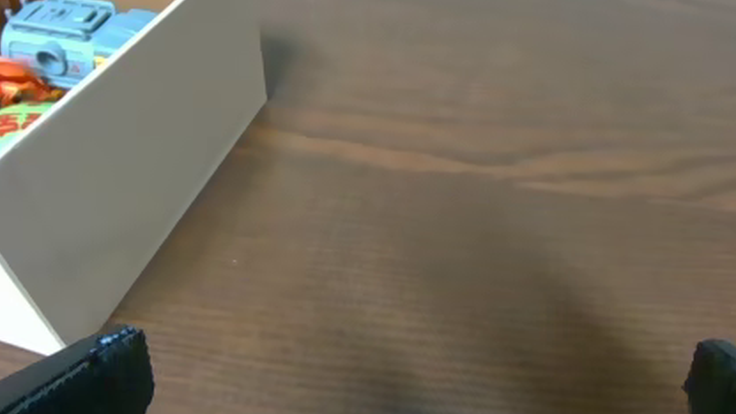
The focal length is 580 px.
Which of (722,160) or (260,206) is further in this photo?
(722,160)

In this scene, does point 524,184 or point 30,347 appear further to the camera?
point 524,184

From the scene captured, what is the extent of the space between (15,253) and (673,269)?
0.282 meters

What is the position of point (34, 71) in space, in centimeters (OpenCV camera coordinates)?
(-16.0, -6.6, 28.4)

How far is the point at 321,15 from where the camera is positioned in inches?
17.07

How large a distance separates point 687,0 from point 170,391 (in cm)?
49.9

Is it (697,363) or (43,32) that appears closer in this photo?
(697,363)

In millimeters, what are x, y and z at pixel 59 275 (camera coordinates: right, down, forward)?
(-112, 24, 221)

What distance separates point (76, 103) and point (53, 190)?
0.101 feet

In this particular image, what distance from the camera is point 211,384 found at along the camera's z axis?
9.46 inches

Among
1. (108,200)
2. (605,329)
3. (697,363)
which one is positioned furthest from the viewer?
(605,329)

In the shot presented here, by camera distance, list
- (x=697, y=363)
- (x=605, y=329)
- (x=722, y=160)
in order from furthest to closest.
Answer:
(x=722, y=160) → (x=605, y=329) → (x=697, y=363)

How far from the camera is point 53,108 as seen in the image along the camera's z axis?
7.74 inches

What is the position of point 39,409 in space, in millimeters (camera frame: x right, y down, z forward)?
(-41, 25, 76)

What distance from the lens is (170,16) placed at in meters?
0.241

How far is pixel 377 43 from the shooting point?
410 mm

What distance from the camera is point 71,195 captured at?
0.215 meters

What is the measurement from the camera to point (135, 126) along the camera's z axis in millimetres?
239

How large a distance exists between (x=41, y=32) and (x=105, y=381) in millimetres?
255

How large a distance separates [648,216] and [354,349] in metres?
0.176

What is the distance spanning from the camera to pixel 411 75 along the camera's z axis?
0.384 m

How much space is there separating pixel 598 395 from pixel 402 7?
322mm

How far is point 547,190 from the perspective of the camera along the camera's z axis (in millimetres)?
315
